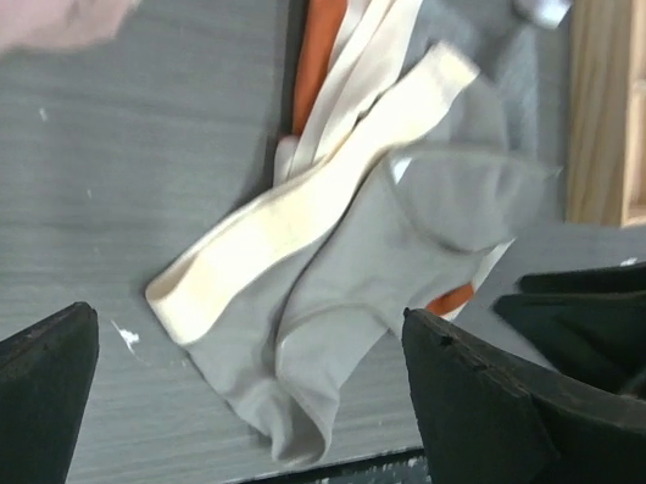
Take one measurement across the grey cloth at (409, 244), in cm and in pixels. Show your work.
Real size ≈ 24.6 cm
Edge pixels: (240, 415), (507, 147)
Size in the image = √((507 − 240)² + (415 − 147)²) = 378 px
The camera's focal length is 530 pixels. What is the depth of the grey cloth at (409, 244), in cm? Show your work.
Distance from the camera = focal length × real size ÷ size in the image = 530 × 24.6 ÷ 378 = 34.5 cm
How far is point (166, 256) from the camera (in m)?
0.303
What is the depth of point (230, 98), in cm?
30.9
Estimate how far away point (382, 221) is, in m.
0.321
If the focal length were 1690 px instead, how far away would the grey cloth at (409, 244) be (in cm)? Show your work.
Distance from the camera = focal length × real size ÷ size in the image = 1690 × 24.6 ÷ 378 = 110.0 cm
